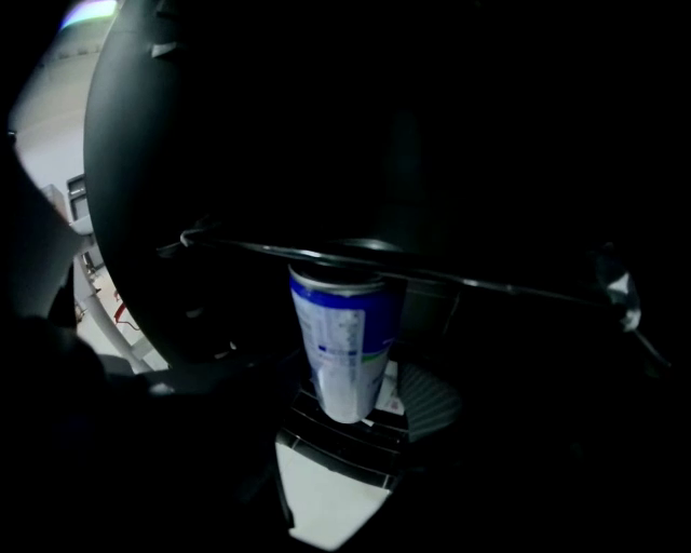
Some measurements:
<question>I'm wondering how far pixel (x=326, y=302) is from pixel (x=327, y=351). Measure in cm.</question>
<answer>2.5 cm</answer>
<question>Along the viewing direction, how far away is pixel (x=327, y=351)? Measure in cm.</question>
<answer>6.5 cm</answer>
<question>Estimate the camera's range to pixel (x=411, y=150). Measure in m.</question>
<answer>0.198 m</answer>
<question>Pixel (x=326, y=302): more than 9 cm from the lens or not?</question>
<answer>no</answer>
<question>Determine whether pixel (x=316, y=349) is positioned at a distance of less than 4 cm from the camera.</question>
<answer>no</answer>
